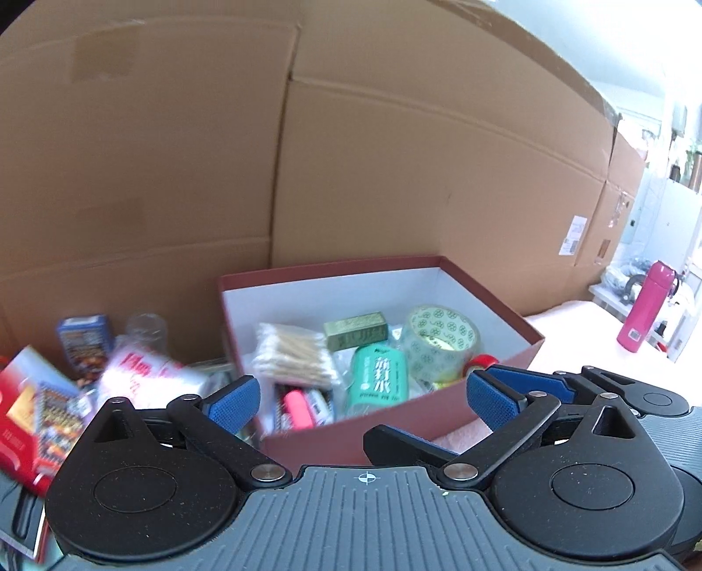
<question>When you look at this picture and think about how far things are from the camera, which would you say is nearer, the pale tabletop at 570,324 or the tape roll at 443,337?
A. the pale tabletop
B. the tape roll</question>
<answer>B. the tape roll</answer>
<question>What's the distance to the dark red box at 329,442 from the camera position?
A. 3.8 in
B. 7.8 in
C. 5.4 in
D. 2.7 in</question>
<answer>B. 7.8 in</answer>
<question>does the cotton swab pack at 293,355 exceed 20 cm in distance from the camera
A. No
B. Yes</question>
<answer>B. Yes</answer>
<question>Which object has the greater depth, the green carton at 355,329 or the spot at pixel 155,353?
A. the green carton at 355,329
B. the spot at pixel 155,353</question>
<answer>A. the green carton at 355,329</answer>
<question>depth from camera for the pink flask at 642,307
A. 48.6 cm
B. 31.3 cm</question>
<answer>A. 48.6 cm</answer>
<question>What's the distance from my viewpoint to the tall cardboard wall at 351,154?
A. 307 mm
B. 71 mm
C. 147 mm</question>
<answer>A. 307 mm</answer>
